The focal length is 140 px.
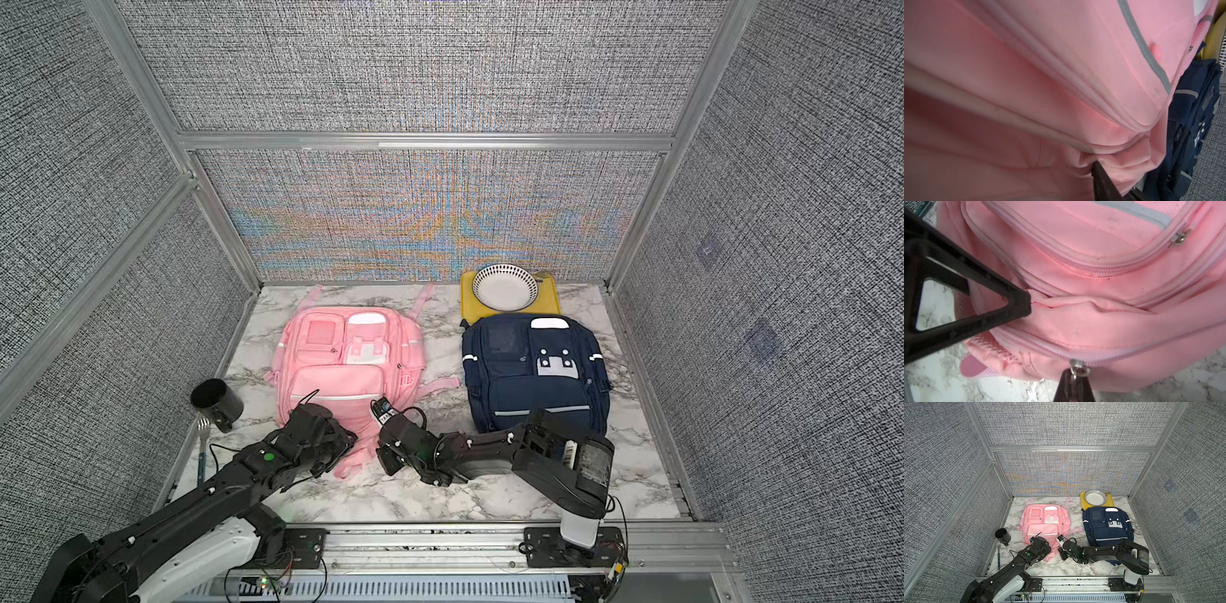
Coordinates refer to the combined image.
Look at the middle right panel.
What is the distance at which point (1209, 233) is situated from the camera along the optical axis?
0.289 feet

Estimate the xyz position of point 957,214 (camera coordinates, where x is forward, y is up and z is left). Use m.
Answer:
(0.155, 0.085, 0.110)

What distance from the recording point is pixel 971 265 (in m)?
0.082

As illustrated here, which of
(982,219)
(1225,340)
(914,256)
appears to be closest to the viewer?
(914,256)

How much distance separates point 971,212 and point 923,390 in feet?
0.640

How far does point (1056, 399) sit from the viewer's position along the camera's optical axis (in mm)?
71

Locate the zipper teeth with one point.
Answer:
(1129, 354)

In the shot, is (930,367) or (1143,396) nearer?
(1143,396)

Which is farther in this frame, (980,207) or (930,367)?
(930,367)

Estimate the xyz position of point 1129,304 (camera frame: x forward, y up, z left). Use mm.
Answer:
(99, -2, -46)

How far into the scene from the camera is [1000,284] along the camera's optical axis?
9.4 cm

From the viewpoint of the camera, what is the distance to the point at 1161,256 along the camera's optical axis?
96 millimetres

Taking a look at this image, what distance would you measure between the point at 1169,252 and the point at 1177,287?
0.078 feet

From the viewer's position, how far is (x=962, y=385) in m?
0.165

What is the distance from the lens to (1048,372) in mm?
107

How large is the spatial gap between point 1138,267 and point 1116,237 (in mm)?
27

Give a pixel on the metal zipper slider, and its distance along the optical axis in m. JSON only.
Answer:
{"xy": [1077, 366], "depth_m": 0.093}

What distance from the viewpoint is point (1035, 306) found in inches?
4.42

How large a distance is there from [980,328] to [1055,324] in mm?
45
